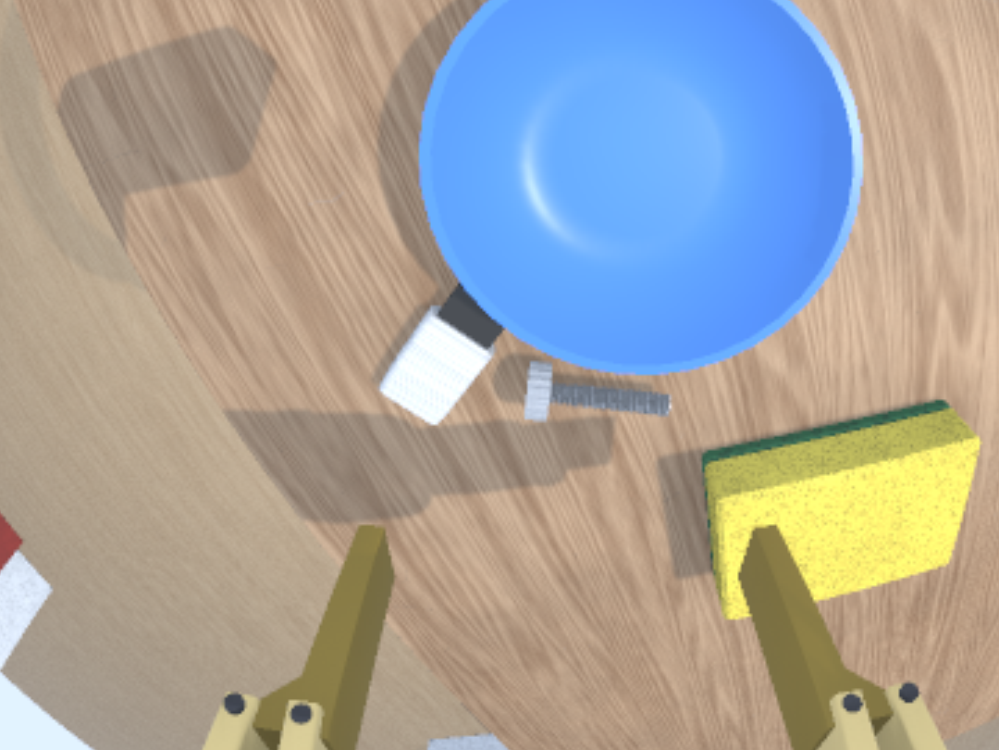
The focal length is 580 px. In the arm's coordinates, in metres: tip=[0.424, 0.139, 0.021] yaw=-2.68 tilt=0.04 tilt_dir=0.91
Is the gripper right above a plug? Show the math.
Plug: pixel (442, 356)
Going straight down, the gripper lands at: (569, 421)
Gap right in the picture ≈ -0.041 m
Gap up in the picture ≈ 0.029 m
Picture right, in the arm's axes = (cos(yaw), sin(yaw)) = (cos(-2.68), sin(-2.68)) = (-0.895, -0.445)
Picture up, in the arm's axes = (-sin(yaw), cos(yaw)) = (0.445, -0.895)
Move = gap right · picture right + gap up · picture up = -0.041 · (-0.895, -0.445) + 0.029 · (0.445, -0.895) = (0.050, -0.008) m
Target = tip + move = (0.424, 0.139) + (0.050, -0.008) = (0.474, 0.131) m
Length of the move = √(0.050² + (-0.008)²) = 0.051 m
Lined up (within 0.02 m)? 0.051 ≥ 0.02, so no
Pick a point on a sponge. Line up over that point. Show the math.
Sponge: pixel (844, 498)
Going straight down, the gripper lands at: (569, 421)
Gap right in the picture ≈ 0.099 m
Gap up in the picture ≈ -0.009 m
Picture right, in the arm's axes = (cos(yaw), sin(yaw)) = (cos(-2.68), sin(-2.68)) = (-0.895, -0.445)
Picture up, in the arm's axes = (-sin(yaw), cos(yaw)) = (0.445, -0.895)
Move = gap right · picture right + gap up · picture up = 0.099 · (-0.895, -0.445) + (-0.009) · (0.445, -0.895) = (-0.093, -0.036) m
Target = tip + move = (0.424, 0.139) + (-0.093, -0.036) = (0.331, 0.103) m
Length of the move = √((-0.093)² + (-0.036)²) = 0.100 m
Lined up already (within 0.02 m)? 0.100 ≥ 0.02, so no
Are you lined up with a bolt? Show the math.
Bolt: pixel (586, 395)
Going straight down, the gripper lands at: (569, 421)
Gap right in the picture ≈ 0.005 m
Gap up in the picture ≈ 0.017 m
Picture right, in the arm's axes = (cos(yaw), sin(yaw)) = (cos(-2.68), sin(-2.68)) = (-0.895, -0.445)
Picture up, in the arm's axes = (-sin(yaw), cos(yaw)) = (0.445, -0.895)
Move = gap right · picture right + gap up · picture up = 0.005 · (-0.895, -0.445) + 0.017 · (0.445, -0.895) = (0.003, -0.017) m
Target = tip + move = (0.424, 0.139) + (0.003, -0.017) = (0.427, 0.122) m
Length of the move = √(0.003² + (-0.017)²) = 0.017 m
Lined up (within 0.02 m)? 0.017 < 0.02, so yes
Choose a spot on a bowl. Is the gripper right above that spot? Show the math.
Bowl: pixel (639, 159)
Going straight down, the gripper lands at: (569, 421)
Gap right in the picture ≈ 0.017 m
Gap up in the picture ≈ 0.093 m
Picture right, in the arm's axes = (cos(yaw), sin(yaw)) = (cos(-2.68), sin(-2.68)) = (-0.895, -0.445)
Picture up, in the arm's axes = (-sin(yaw), cos(yaw)) = (0.445, -0.895)
Move = gap right · picture right + gap up · picture up = 0.017 · (-0.895, -0.445) + 0.093 · (0.445, -0.895) = (0.026, -0.091) m
Target = tip + move = (0.424, 0.139) + (0.026, -0.091) = (0.450, 0.048) m
Length of the move = √(0.026² + (-0.091)²) = 0.095 m
Lined up (within 0.02 m)? 0.095 ≥ 0.02, so no
